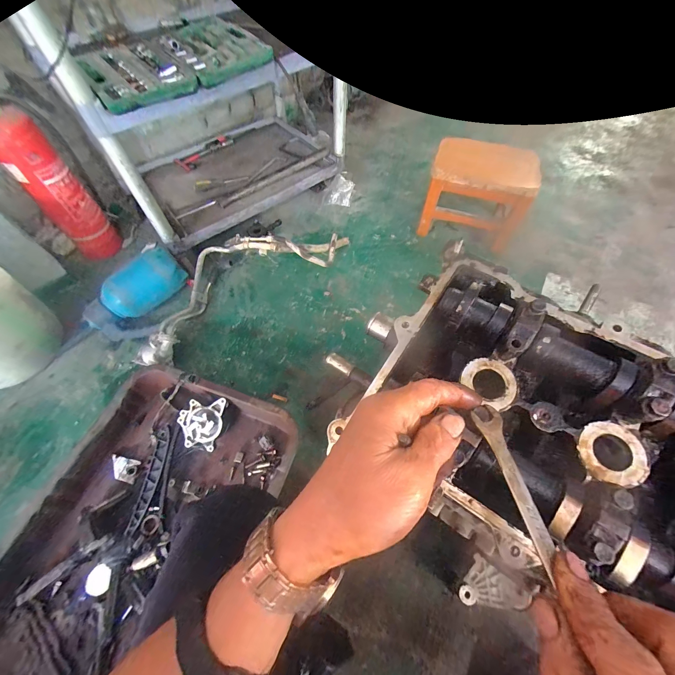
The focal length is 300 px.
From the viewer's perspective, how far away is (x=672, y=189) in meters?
1.02

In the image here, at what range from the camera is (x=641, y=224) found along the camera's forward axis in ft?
3.14

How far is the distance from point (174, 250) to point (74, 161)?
0.41 metres

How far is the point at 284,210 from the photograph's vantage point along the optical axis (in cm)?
108.7

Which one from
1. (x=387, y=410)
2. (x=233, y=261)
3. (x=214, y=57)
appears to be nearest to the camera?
(x=387, y=410)

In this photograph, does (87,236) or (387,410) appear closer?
(387,410)

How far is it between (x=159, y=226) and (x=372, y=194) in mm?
722

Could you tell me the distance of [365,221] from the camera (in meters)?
1.08

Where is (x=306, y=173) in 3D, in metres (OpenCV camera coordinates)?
(-0.111, -0.586, 1.067)

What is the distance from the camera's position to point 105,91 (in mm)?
600

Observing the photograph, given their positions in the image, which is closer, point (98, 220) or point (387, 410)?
point (387, 410)

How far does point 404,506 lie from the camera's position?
5.73 inches

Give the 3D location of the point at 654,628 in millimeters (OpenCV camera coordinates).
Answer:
(129, 118, 121)

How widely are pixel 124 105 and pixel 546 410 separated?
867 millimetres

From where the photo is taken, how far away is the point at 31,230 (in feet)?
2.92

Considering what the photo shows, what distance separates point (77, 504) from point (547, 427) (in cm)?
85.9

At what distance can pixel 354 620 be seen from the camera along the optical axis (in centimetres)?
55.3

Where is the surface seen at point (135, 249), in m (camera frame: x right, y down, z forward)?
(-0.723, -0.314, 1.067)

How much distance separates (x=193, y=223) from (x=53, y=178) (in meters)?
0.37

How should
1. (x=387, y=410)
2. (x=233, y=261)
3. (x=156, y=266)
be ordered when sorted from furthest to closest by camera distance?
(x=233, y=261) > (x=156, y=266) > (x=387, y=410)

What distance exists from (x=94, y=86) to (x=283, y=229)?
56.7 cm

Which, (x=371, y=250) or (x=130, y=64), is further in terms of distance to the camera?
(x=371, y=250)

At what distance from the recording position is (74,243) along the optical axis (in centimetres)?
101.9
